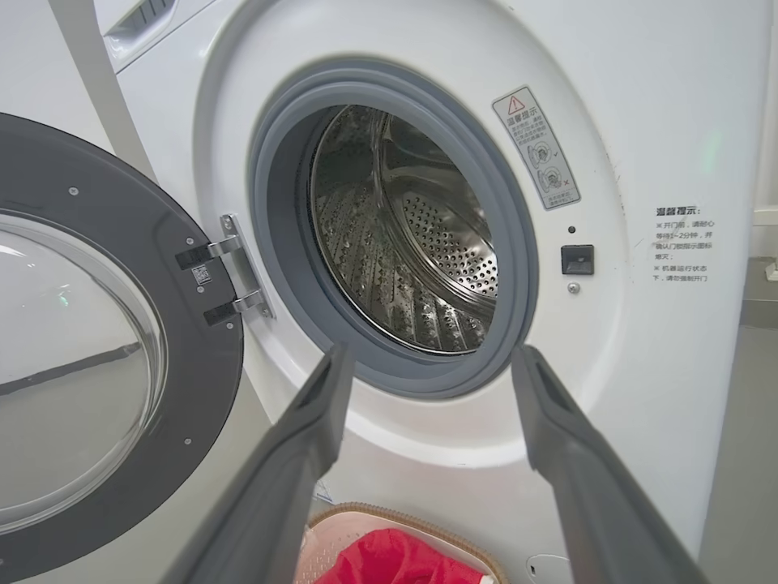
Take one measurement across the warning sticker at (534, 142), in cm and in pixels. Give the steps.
Actual size ~ 8.0 cm
Endpoints: (509, 94), (566, 204)
Apparent size = sqrt((566 - 509)**2 + (204 - 94)**2) = 124 px
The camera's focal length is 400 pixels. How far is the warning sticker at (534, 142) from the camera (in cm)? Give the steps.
Depth = focal length * actual size / apparent size = 400 * 8.0 / 124 = 25.8 cm
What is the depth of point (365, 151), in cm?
60.4
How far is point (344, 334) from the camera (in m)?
0.472
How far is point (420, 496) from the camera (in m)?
0.471
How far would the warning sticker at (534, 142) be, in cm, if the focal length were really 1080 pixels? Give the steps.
Depth = focal length * actual size / apparent size = 1080 * 8.0 / 124 = 69.7 cm
